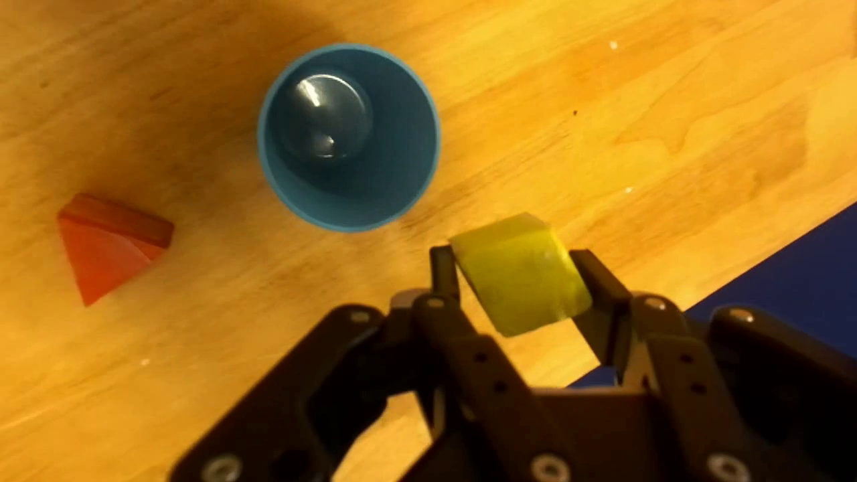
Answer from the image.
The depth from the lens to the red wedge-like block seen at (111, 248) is 22cm.
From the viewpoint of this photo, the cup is 24cm away.
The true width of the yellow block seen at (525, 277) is 3cm.
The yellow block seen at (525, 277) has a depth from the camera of 15cm.
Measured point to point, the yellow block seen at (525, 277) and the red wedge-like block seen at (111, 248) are 19cm apart.
